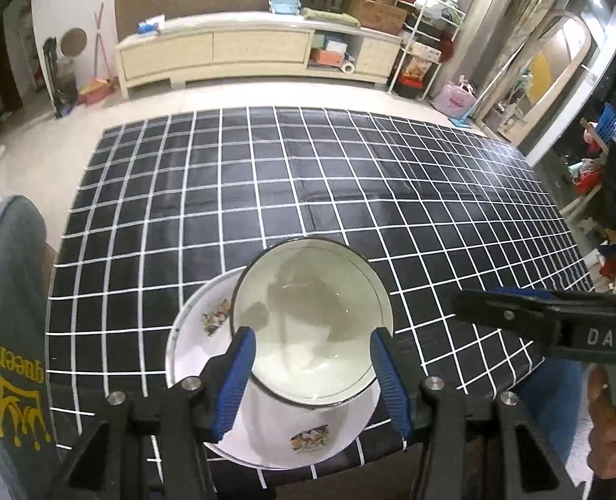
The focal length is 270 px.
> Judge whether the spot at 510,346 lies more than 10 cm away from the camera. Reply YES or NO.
YES
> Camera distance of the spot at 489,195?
48.1 cm
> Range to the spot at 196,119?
42.7 cm
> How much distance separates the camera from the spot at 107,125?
95.3 cm
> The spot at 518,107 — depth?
169.2 cm
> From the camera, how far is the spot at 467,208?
43.2 cm
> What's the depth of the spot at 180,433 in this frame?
5.2 cm
